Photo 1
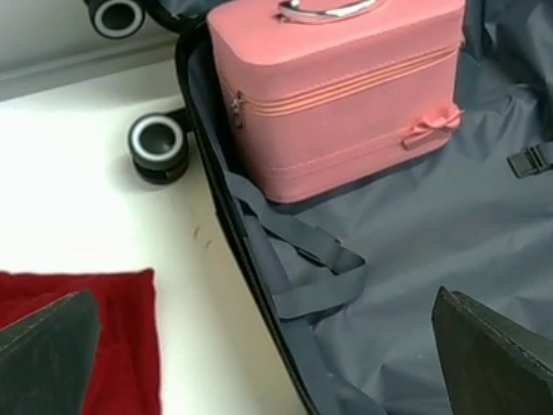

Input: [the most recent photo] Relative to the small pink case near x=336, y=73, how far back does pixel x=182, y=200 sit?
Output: 117 millimetres
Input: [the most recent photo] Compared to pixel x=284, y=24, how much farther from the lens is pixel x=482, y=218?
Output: 78 millimetres
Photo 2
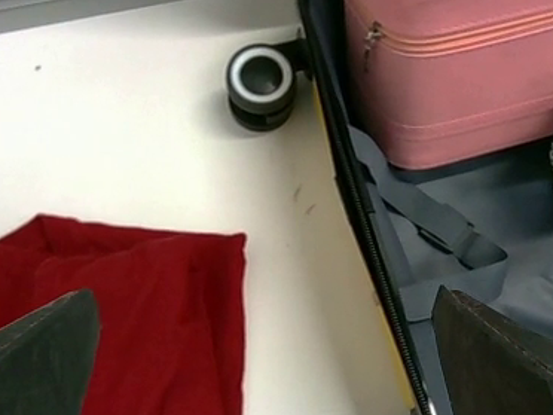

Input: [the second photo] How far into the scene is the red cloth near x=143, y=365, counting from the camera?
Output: 381 millimetres
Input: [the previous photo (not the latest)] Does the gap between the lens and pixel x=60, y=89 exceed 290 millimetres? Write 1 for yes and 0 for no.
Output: 1
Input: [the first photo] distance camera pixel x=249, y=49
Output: 438 millimetres
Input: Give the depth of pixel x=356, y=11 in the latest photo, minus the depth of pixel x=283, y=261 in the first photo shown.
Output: -132 millimetres
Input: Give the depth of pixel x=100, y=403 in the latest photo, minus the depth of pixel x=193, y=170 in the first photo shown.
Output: -206 millimetres
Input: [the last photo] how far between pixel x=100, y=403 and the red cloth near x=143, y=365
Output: 36 millimetres
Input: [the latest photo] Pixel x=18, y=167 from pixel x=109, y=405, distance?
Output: 216 millimetres
